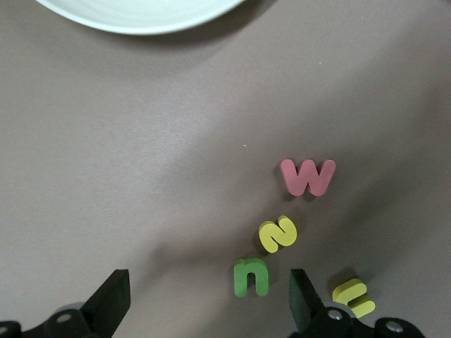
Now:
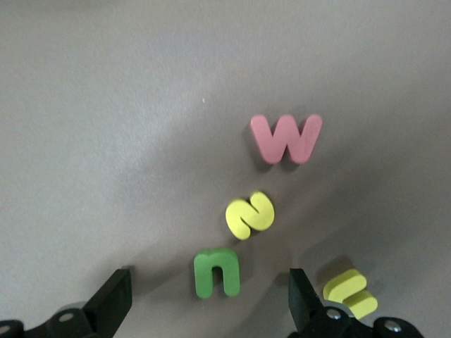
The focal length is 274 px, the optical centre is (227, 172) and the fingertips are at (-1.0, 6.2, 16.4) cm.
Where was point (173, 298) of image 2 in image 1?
[217, 296]
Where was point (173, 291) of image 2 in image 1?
[216, 291]
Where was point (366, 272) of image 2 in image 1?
[367, 281]
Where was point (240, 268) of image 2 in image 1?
[269, 275]
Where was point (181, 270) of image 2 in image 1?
[224, 274]
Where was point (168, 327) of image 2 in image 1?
[211, 318]
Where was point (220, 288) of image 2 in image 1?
[253, 289]
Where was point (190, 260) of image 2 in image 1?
[231, 267]
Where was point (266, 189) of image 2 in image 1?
[291, 215]
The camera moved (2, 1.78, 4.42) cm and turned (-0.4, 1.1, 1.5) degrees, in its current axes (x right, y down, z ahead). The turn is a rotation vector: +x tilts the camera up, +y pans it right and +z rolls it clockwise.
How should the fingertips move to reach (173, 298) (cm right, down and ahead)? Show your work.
Match in image 1: (217, 296)
Lens distortion: small
Without the rotation = (217, 296) rotated by (0.4, -1.1, -1.5) degrees = (215, 294)
Shift in x = 215 - 173 = 42 px
Pixels from centre = 215 - 227 = -12 px
Depth = (focal length × move right - pixels from centre × move ahead) / shift = (274 × 2 - (-12) × 4.42) / 42 = (548 - (-53.04)) / 42 = 601.04 / 42 = 14.3 cm
Right of the camera = (x - centre x) × depth / focal length = (173 - 227) × 14.3 / 274 = -2.8 cm
Down from the camera = (y - centre y) × depth / focal length = (298 - 172) × 14.3 / 274 = 6.6 cm
From the fingertips = (right, down, depth) - fingertips = (-2.8, 6.6, 14.3) - (-1.0, 6.2, 16.4) = (-1.8, 0.4, -2.1) cm
Would the fingertips close on that exact spot? yes
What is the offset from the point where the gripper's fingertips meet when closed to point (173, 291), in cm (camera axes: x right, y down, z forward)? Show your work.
Match in image 1: (216, 291)
Lens distortion: small
Without the rotation = (216, 291) rotated by (0.4, -1.1, -1.5) degrees = (214, 289)
Shift in x = 214 - 173 = 41 px
Pixels from centre = 214 - 227 = -13 px
Depth = (focal length × move right - pixels from centre × move ahead) / shift = (274 × 2 - (-13) × 4.42) / 41 = (548 - (-57.46)) / 41 = 605.46 / 41 = 14.8 cm
Right of the camera = (x - centre x) × depth / focal length = (173 - 227) × 14.8 / 274 = -2.9 cm
Down from the camera = (y - centre y) × depth / focal length = (291 - 172) × 14.8 / 274 = 6.4 cm
From the fingertips = (right, down, depth) - fingertips = (-2.9, 6.4, 14.8) - (-1.0, 6.2, 16.4) = (-1.9, 0.2, -1.6) cm
Would the fingertips close on that exact spot? yes
